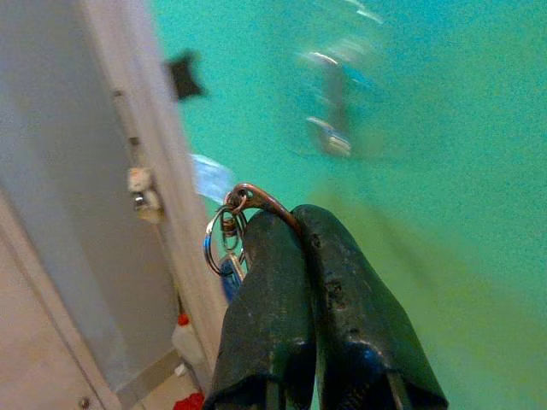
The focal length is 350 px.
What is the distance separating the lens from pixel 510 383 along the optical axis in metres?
0.12

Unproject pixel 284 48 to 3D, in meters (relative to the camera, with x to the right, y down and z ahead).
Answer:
(0.004, -0.056, 0.124)

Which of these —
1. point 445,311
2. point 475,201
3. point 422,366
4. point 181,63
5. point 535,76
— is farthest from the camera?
point 181,63

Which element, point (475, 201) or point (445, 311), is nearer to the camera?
point (475, 201)

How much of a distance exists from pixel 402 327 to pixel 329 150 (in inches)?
3.11

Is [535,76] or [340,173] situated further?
[340,173]

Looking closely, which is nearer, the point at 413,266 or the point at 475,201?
the point at 475,201

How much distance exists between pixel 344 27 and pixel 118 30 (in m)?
0.44

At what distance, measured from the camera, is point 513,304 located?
10.6 cm

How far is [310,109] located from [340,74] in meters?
0.02

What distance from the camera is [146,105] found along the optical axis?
446mm

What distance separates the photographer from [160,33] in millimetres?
174

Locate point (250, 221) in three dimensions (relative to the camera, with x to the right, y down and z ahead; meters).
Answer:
(-0.007, 0.006, 0.097)

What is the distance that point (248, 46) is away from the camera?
136 mm

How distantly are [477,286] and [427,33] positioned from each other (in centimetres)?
8.0

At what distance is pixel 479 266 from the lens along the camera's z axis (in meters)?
0.11

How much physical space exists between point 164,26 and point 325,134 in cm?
10.5

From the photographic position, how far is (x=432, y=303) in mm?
126

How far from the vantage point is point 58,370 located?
0.84 m

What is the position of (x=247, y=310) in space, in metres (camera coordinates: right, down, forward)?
(-0.005, 0.019, 0.061)

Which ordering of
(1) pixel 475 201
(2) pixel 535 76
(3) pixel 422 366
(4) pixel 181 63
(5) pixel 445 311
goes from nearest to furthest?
(3) pixel 422 366 → (2) pixel 535 76 → (1) pixel 475 201 → (5) pixel 445 311 → (4) pixel 181 63

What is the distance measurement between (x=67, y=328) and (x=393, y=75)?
0.93 m

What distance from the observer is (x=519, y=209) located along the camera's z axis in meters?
0.09
